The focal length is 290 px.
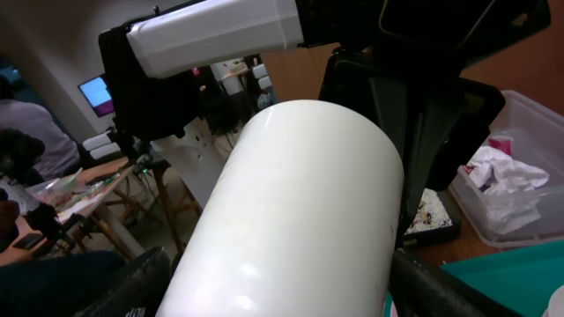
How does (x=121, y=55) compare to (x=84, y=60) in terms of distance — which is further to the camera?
(x=84, y=60)

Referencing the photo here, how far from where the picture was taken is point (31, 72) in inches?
160.97

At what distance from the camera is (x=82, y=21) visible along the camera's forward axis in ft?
12.546

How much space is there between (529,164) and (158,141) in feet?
2.234

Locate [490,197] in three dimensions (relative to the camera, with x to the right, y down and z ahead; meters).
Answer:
(0.339, 0.066, 0.454)

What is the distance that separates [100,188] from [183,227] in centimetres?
121.5

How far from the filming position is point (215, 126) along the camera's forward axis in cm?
398.1

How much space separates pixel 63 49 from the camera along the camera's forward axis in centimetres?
396.9

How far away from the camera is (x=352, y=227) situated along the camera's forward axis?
2.99 inches

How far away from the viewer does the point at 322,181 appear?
82 mm

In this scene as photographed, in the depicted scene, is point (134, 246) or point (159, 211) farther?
point (159, 211)

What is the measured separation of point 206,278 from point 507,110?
0.802 meters

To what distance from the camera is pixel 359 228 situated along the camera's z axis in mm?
77

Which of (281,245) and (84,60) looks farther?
(84,60)

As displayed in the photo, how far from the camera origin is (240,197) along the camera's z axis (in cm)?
7.9

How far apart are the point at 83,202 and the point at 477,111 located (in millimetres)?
1764

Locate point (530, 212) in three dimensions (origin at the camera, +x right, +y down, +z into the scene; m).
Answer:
(0.403, 0.090, 0.454)

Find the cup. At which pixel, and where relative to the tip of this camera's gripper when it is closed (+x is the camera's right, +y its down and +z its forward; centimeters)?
[300,202], offset (0.6, -2.3, -1.9)
